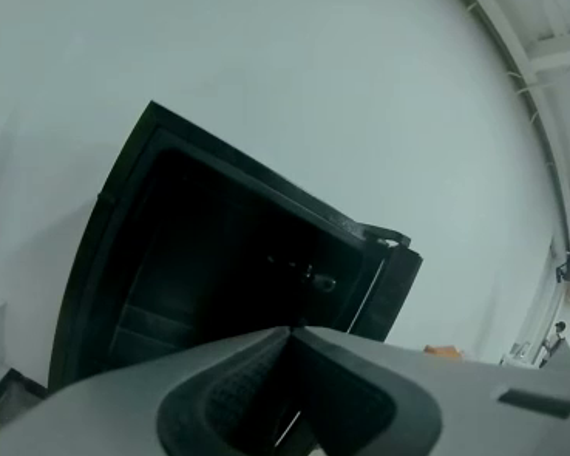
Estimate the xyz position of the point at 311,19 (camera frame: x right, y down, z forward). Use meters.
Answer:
(0.080, -0.656, 0.576)

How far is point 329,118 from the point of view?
2.126 feet

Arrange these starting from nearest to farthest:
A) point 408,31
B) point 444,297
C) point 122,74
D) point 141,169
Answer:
point 141,169 → point 122,74 → point 408,31 → point 444,297

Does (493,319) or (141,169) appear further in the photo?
(493,319)

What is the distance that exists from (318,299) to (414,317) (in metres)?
0.801

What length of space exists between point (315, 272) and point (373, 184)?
0.478 meters

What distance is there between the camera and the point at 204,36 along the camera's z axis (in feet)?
1.607

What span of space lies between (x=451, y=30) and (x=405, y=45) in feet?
1.545

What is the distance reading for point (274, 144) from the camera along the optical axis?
0.606 metres

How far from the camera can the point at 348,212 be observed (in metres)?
0.717

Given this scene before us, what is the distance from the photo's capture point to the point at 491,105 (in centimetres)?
96.4

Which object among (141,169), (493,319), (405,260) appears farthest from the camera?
(493,319)

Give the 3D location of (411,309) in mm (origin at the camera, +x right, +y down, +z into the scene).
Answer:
(544, 358, 904)

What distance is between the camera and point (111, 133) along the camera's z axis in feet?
1.533

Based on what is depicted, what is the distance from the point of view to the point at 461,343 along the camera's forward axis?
1.162 meters

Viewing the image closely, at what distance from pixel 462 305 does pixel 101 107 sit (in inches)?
68.09

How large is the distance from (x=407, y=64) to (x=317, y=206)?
0.854 m

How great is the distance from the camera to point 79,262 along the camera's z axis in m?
0.201

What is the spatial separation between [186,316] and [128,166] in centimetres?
44.6

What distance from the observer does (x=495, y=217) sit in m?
1.084

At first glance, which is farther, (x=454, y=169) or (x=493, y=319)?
(x=493, y=319)

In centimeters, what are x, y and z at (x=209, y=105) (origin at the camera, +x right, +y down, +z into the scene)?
(-19.3, -30.8, 53.2)
